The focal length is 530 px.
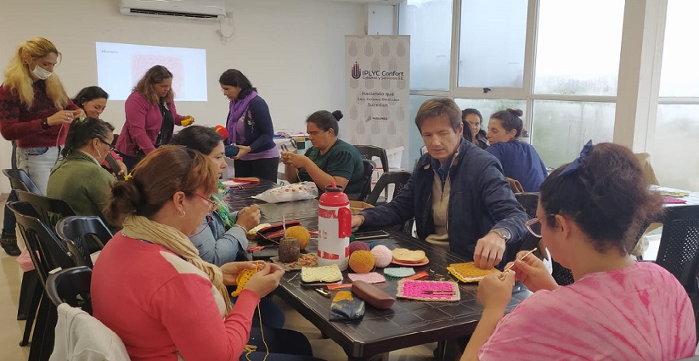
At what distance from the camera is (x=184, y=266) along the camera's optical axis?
123 centimetres

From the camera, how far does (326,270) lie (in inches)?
65.6

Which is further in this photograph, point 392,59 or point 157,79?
point 392,59

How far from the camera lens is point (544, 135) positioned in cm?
567

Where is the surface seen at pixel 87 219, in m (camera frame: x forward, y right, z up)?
(1.98, -0.97, -0.15)

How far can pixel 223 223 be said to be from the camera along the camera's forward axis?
216 centimetres

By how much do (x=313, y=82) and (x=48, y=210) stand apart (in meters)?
5.49

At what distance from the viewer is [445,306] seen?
1.45 m

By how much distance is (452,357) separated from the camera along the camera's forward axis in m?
1.78

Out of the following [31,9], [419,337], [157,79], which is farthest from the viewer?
[31,9]

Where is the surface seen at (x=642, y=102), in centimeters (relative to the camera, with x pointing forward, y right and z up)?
(438, 241, 64)

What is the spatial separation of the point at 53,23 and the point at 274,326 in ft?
17.3

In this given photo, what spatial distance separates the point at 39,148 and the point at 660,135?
5.02 meters

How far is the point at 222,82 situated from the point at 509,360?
143 inches

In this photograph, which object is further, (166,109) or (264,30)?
(264,30)

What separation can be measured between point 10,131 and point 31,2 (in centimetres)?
290

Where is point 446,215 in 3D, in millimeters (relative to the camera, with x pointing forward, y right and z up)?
(2268, 412, -148)

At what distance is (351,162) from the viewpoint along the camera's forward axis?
3.37 meters

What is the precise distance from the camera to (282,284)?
5.26 feet

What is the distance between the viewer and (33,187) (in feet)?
9.95

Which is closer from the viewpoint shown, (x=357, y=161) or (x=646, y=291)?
(x=646, y=291)

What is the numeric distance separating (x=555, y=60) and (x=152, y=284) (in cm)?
513

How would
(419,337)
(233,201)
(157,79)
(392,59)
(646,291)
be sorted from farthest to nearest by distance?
(392,59)
(157,79)
(233,201)
(419,337)
(646,291)
